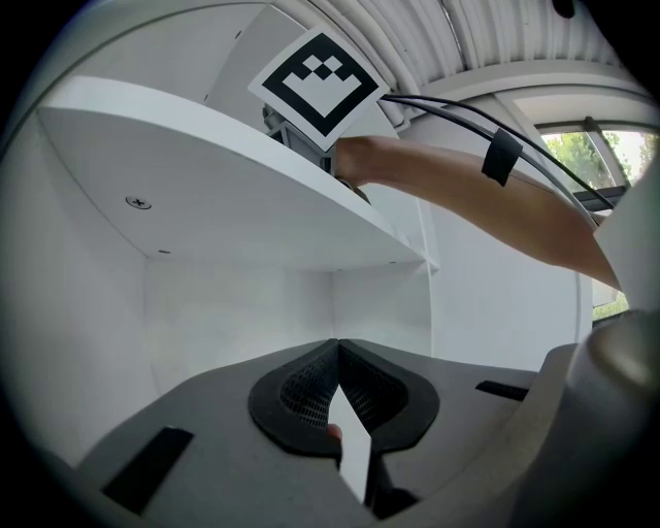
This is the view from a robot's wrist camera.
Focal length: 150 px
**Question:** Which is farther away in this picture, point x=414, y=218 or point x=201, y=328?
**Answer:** The more distant is point x=414, y=218.

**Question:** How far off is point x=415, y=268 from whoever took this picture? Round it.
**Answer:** Its depth is about 11 inches.

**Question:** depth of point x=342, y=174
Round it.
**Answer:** It's roughly 5 inches from the lens.

